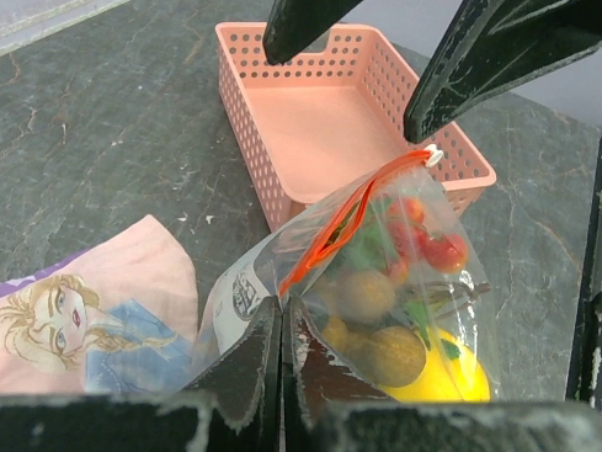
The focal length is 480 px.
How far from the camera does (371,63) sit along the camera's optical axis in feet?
2.038

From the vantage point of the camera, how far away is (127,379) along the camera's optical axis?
303mm

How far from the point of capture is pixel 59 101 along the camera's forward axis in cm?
53.5

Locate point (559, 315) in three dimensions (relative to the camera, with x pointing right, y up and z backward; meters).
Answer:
(0.248, -0.087, -0.462)

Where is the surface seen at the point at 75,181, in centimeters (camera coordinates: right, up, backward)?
(-21.8, 4.3, -45.9)

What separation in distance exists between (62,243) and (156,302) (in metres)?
0.120

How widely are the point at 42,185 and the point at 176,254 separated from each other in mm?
158

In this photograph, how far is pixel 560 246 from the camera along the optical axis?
530mm

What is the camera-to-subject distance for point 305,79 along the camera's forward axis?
629mm

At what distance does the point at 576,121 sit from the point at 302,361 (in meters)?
0.779

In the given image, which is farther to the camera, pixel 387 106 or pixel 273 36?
pixel 387 106

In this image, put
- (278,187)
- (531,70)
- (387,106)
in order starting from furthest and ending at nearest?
(387,106), (278,187), (531,70)

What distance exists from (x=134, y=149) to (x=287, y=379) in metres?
0.466

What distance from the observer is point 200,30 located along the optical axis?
2.300 feet

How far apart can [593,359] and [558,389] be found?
59mm

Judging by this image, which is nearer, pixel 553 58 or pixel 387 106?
pixel 553 58

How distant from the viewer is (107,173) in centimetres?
47.5

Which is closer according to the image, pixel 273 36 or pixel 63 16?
pixel 273 36

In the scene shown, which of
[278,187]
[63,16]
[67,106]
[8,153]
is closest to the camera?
[278,187]

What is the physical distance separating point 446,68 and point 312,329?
0.086 metres

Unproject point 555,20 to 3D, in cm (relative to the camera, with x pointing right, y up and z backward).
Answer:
(8.5, 6.9, -16.4)

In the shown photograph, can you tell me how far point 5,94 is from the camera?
52.6cm

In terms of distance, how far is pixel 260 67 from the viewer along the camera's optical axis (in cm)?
58.9
